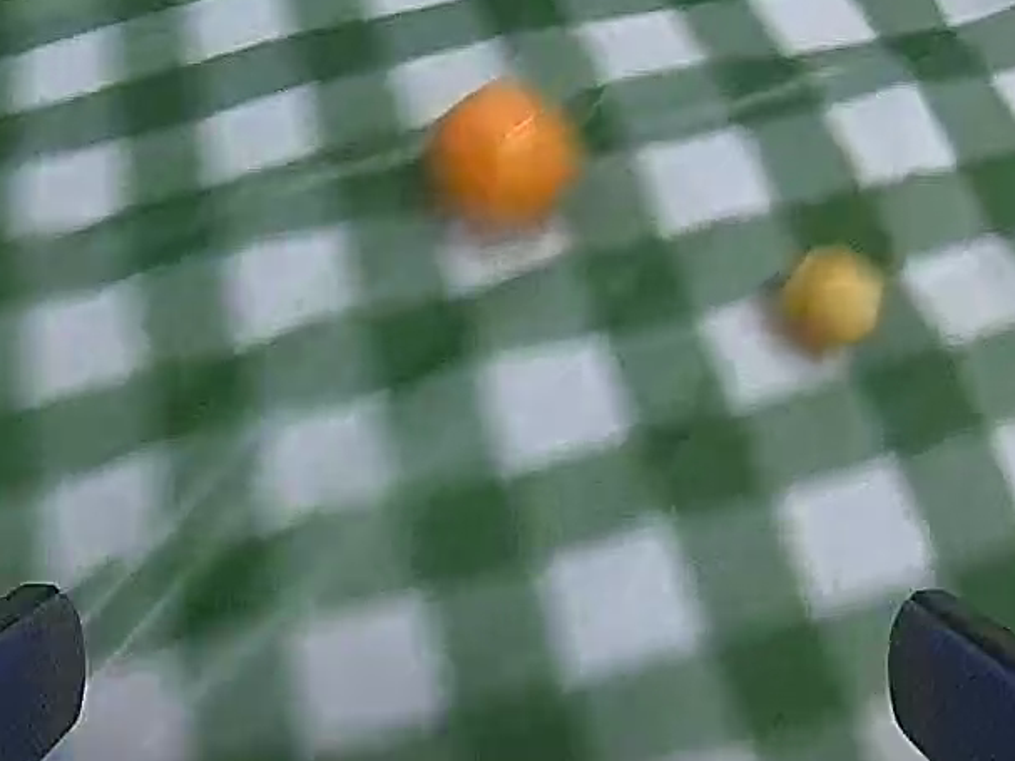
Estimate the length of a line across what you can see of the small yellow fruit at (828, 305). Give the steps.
True size ≈ 2.7 cm
Endpoints: (803, 344), (860, 258)
Size in the image = √((860 - 803)² + (344 - 258)²) = 103 px
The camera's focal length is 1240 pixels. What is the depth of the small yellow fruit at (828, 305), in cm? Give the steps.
Depth = focal length · true size / size in the image = 1240 · 2.7 / 103 = 32.5 cm
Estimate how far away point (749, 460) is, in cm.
29.4
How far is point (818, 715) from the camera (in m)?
0.254
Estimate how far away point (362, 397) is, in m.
0.312
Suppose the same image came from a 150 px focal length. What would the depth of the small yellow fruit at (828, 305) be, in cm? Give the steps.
Depth = focal length · true size / size in the image = 150 · 2.7 / 103 = 3.9 cm
